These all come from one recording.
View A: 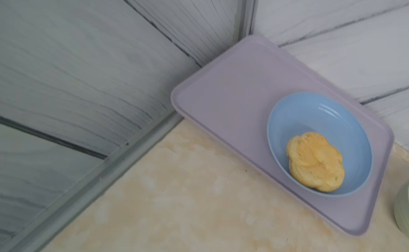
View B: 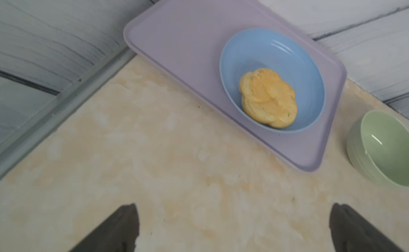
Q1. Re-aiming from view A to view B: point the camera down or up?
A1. down

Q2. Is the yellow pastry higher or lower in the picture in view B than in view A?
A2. higher

